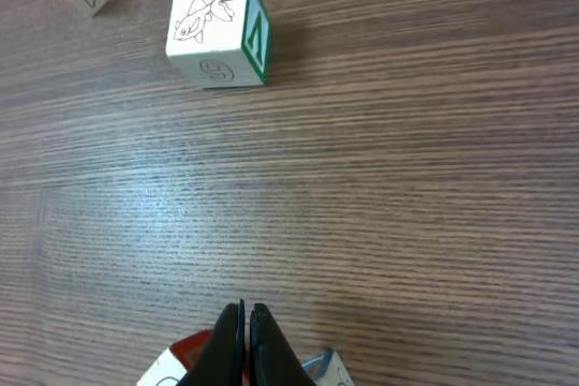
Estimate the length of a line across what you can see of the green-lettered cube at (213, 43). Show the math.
True size ~ 4.1 cm
Endpoints: (166, 43), (268, 43)
Size in the image = 268 - 166 = 102 px
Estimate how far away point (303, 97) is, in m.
0.140
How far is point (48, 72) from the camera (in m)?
0.192
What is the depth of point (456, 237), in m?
0.115
